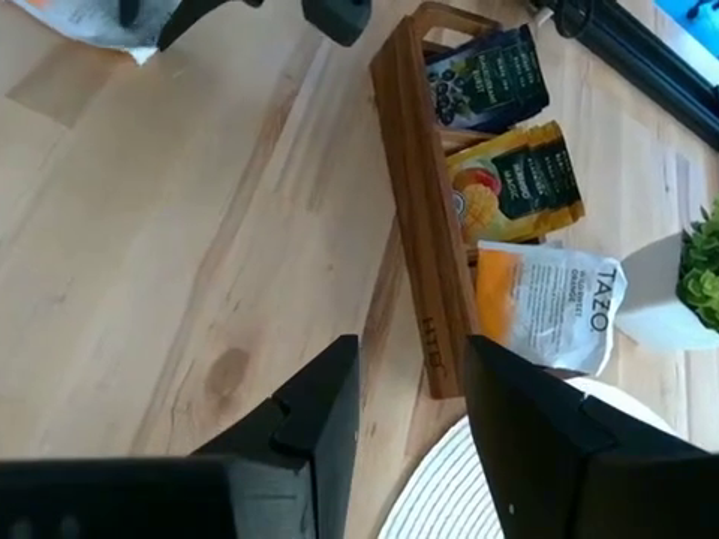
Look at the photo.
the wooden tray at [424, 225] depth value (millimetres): 298
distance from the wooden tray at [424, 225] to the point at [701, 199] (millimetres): 413
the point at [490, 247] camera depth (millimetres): 280
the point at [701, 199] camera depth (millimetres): 526
